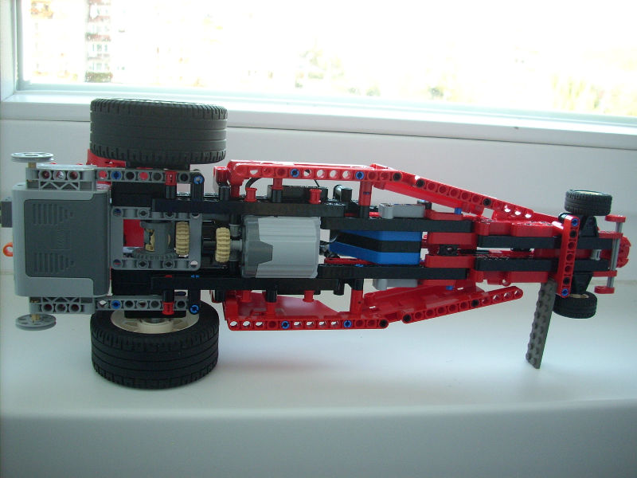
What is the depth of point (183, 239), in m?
0.428
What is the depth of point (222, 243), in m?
0.414
